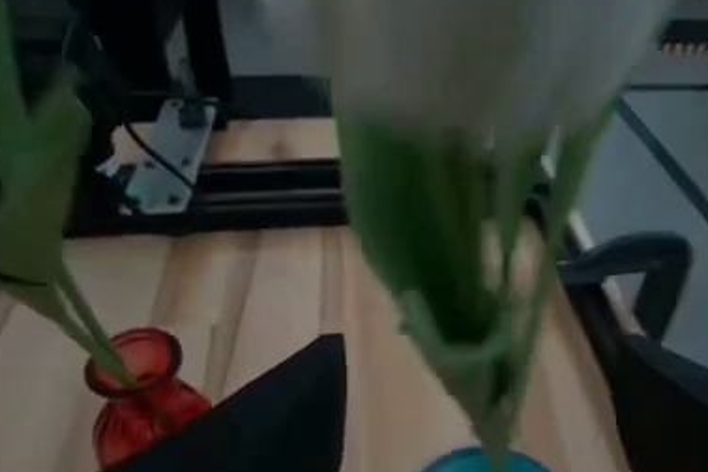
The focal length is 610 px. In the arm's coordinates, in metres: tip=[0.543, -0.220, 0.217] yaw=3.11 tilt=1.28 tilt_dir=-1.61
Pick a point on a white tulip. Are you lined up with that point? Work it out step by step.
White tulip: pixel (459, 29)
Where the gripper would land if lowered straight down: (485, 358)
Offset right in the picture ≈ -0.008 m
Offset up in the picture ≈ 0.004 m
Picture right, in the arm's axes = (cos(yaw), sin(yaw)) = (cos(3.11), sin(3.11)) = (-1.000, 0.032)
Picture up, in the arm's axes = (-sin(yaw), cos(yaw)) = (-0.032, -1.000)
Move = offset right × picture right + offset up × picture up = -0.008 × (-1.000, 0.032) + 0.004 × (-0.032, -1.000) = (0.008, -0.004) m
New position = tip + move = (0.543, -0.220) + (0.008, -0.004) = (0.551, -0.224) m
Distance to move = √(0.008² + (-0.004)²) = 0.009 m
Lined up (within 0.02 m)? 0.009 < 0.02, so yes
